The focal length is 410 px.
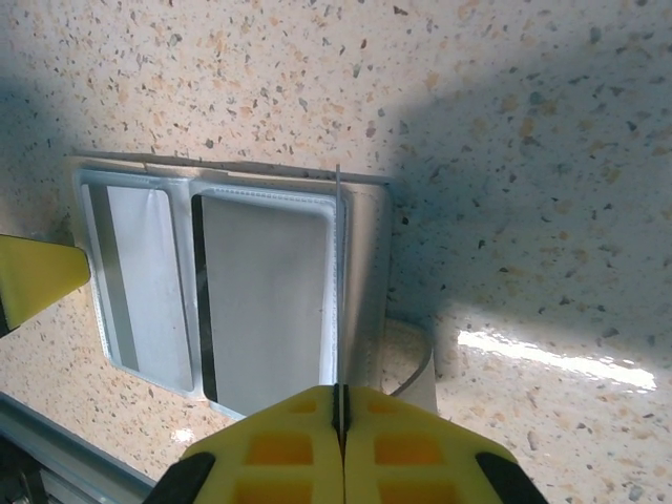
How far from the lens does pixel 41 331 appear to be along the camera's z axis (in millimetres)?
253

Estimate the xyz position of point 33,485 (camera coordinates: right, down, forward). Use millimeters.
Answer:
(-238, 180, 319)

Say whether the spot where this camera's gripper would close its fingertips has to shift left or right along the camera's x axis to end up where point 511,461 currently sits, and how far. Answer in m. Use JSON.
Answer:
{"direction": "right", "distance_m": 0.025}

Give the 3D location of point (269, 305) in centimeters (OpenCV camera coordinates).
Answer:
(-2.3, 1.6, 13.9)

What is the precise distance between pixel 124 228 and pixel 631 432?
0.610 feet

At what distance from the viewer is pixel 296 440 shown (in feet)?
0.231

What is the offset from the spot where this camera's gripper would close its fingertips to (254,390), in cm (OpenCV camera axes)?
(-3.3, 1.6, 6.2)

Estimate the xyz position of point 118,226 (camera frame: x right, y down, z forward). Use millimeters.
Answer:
(-92, -13, 172)

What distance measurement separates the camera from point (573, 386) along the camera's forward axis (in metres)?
0.109

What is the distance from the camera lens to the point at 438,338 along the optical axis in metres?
0.124

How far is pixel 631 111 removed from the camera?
8.7 cm

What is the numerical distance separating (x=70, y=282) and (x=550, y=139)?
0.184 m

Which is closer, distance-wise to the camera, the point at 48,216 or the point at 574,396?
the point at 574,396

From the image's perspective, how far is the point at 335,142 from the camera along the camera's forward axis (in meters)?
0.123

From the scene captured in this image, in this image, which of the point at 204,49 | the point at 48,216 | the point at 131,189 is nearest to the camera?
the point at 204,49

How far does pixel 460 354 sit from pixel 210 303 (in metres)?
0.092

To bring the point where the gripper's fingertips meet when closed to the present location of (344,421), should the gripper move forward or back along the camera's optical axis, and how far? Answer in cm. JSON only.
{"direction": "back", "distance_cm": 2.0}

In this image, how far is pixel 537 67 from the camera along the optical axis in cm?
9.3

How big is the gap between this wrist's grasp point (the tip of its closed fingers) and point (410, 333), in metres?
0.041

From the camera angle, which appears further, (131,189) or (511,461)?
(131,189)

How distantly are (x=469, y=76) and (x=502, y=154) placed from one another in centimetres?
2.1

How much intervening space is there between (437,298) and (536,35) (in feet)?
0.231

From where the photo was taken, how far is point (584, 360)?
4.16 inches

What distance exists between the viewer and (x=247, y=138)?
13.8 centimetres

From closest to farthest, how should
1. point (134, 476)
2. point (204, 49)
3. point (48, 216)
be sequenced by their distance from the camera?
point (204, 49), point (48, 216), point (134, 476)

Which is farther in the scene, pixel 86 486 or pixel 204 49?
pixel 86 486

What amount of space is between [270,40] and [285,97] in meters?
0.017
